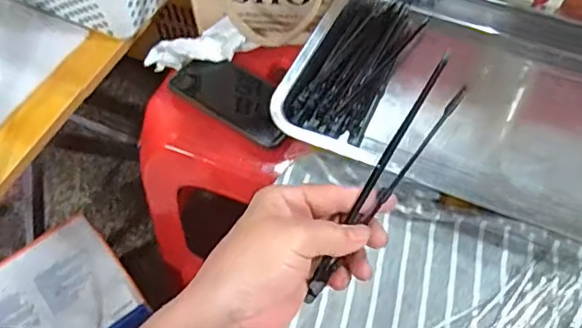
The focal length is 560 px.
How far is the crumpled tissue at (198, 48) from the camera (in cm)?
69.3
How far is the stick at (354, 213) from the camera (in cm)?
36.5
